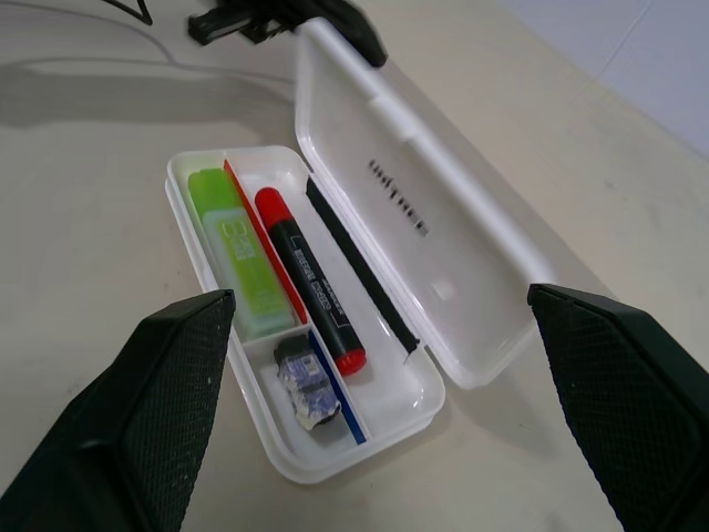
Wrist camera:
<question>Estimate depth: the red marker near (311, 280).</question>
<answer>9.3 inches, roughly.</answer>
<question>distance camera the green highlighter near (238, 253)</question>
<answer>The camera is 9.3 inches from the green highlighter near (238, 253).</answer>
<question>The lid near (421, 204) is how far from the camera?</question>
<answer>It's 9.1 inches away.</answer>
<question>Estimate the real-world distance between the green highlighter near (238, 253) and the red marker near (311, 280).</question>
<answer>The distance is about 1.7 inches.</answer>
